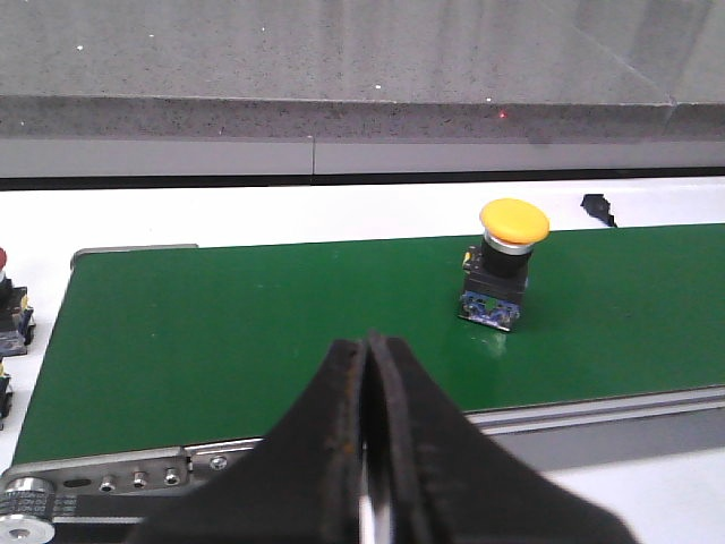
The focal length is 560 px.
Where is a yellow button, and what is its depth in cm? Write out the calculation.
Position in the image: (512, 220)
Opposite edges: (482, 221), (548, 221)
Span in pixels = 548 - 482 = 66 px
Real span ≈ 3.9 cm
Distance from the camera = focal length * real span / span in pixels = 560 * 3.9 / 66 = 33.1 cm
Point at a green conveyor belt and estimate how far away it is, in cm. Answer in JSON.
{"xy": [182, 346], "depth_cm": 32.0}
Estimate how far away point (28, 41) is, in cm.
56.7
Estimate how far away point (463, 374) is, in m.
0.322
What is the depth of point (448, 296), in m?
0.373
